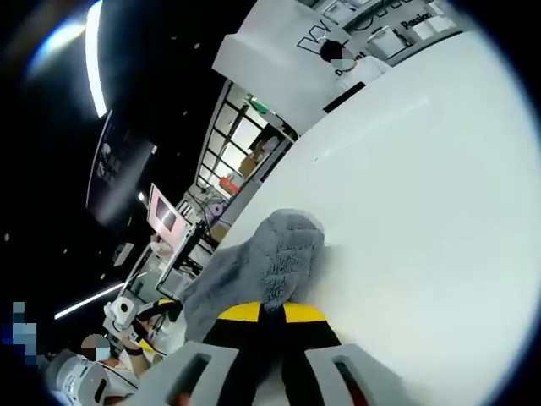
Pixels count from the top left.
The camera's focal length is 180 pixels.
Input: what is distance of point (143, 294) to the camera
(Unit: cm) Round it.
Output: 456 cm
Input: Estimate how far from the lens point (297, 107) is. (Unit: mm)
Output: 2195 mm
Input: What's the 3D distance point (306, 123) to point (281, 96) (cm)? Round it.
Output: 55 cm
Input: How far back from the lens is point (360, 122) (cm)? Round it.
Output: 31 cm
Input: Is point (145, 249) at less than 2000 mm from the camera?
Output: No
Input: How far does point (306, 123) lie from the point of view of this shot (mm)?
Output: 2314 mm
